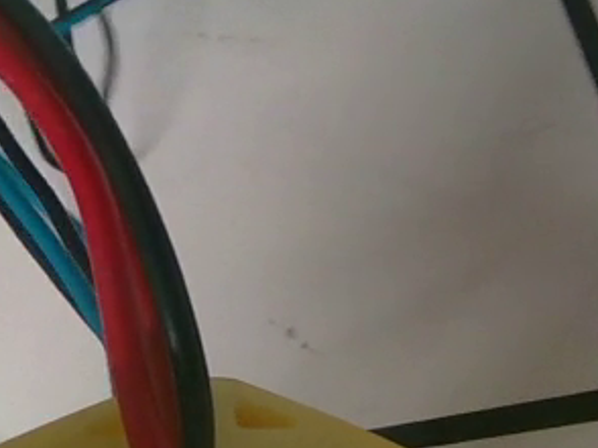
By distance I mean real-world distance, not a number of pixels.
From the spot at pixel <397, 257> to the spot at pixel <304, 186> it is 2 centimeters.
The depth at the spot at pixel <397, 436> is 14 centimeters.
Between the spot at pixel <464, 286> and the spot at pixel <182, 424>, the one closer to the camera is the spot at pixel <182, 424>.
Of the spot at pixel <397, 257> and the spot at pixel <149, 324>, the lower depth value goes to the spot at pixel <149, 324>.
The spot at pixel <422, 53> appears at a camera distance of 14 centimeters.
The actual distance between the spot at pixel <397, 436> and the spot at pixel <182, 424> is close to 8 centimeters.
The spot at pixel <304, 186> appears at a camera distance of 15 centimeters.
